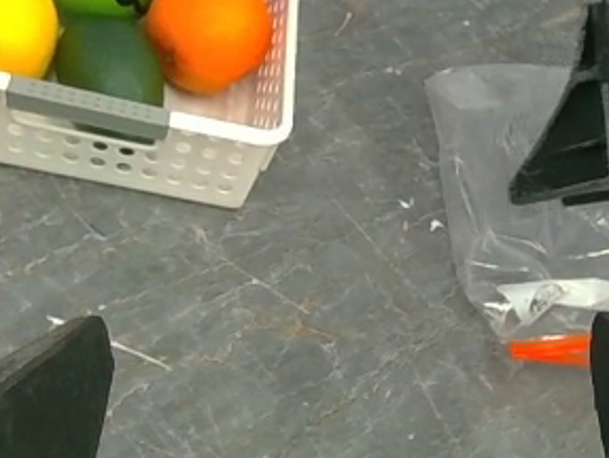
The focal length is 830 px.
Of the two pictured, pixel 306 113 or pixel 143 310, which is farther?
pixel 306 113

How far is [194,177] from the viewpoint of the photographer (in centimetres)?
48.4

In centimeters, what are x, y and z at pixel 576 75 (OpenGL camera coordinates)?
(14.7, 8.3, -43.7)

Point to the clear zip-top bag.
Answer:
[601,225]

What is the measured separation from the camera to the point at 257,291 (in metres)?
0.486

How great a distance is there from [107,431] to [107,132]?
0.157 m

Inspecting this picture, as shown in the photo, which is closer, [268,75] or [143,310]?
[143,310]

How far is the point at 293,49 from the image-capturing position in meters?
0.489

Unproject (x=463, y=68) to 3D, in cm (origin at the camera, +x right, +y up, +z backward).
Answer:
(12.8, 12.8, -65.5)

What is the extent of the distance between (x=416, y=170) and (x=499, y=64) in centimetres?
15.6

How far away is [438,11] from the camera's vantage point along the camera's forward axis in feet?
2.269

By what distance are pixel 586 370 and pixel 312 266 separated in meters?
0.190

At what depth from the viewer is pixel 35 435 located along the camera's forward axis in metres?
0.116

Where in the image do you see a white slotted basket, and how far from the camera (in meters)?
[71,153], 0.470 meters

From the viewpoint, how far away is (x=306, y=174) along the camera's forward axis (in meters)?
0.548

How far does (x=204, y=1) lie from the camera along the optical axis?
504mm

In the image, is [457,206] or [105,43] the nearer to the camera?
[105,43]

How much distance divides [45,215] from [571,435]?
1.099ft

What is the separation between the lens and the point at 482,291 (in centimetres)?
53.3
